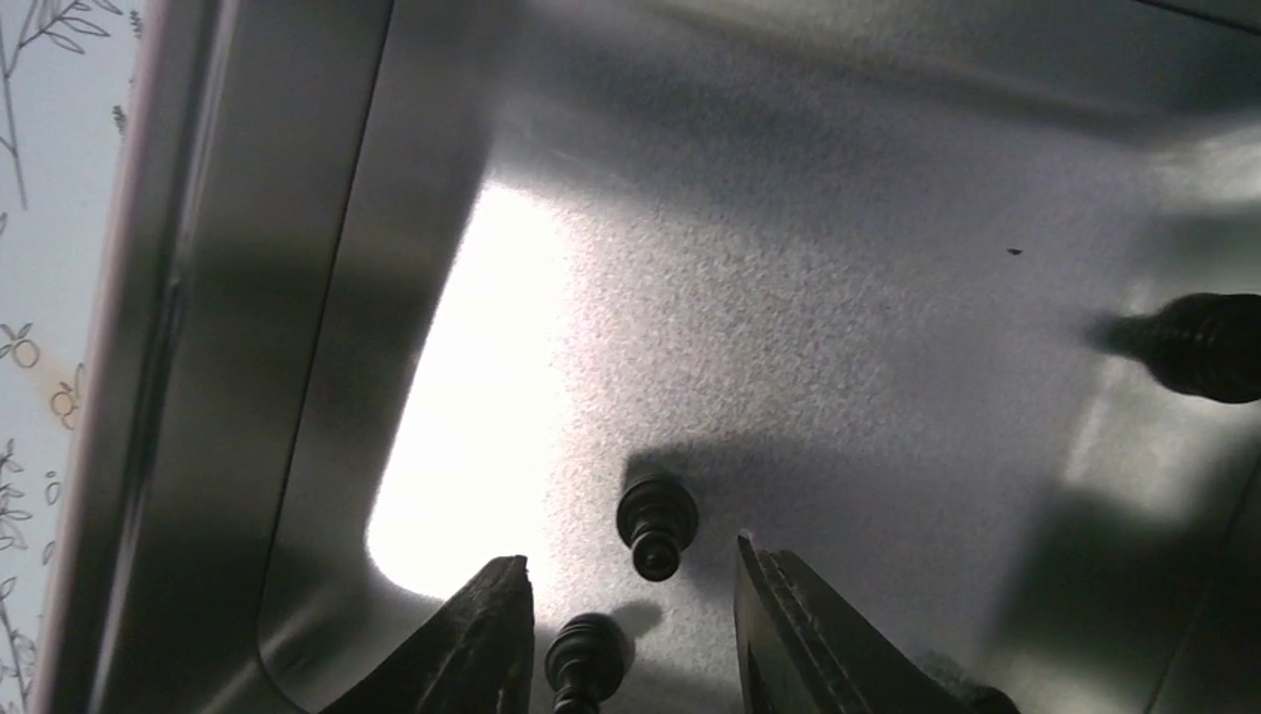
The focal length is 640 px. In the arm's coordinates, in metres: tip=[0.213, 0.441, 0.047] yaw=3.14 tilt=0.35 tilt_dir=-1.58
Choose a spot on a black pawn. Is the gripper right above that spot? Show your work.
Black pawn: at (659, 516)
Where the gripper would land: (646, 562)
Offset right in the image ≈ 0.002 m
Offset up in the image ≈ 0.004 m
Image right, in the arm's axes = (cos(yaw), sin(yaw)) = (cos(3.14), sin(3.14)) = (-1.000, 0.002)
Image up, in the arm's axes = (-sin(yaw), cos(yaw)) = (-0.002, -1.000)
Move = offset right × image right + offset up × image up = 0.002 × (-1.000, 0.002) + 0.004 × (-0.002, -1.000) = (-0.002, -0.004) m
Target = tip + move = (0.213, 0.441) + (-0.002, -0.004) = (0.211, 0.437) m
Distance to move = √((-0.002)² + (-0.004)²) = 0.004 m
Lined up (within 0.02 m)? 0.004 < 0.02, so yes
